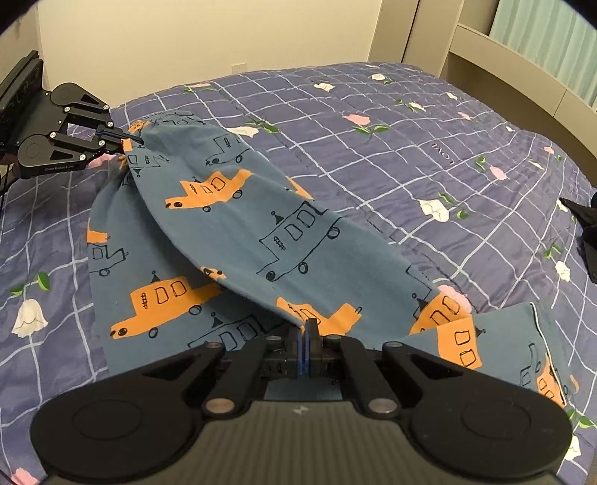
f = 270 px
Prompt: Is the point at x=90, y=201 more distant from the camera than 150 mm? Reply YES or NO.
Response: YES

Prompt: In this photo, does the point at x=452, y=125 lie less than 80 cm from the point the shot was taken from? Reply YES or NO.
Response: YES

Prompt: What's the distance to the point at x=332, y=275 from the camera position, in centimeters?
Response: 20.8 cm

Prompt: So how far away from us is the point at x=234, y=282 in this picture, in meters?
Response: 0.181 m

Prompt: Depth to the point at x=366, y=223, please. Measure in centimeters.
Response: 29.5 cm

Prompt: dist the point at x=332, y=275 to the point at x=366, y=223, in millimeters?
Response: 112 mm

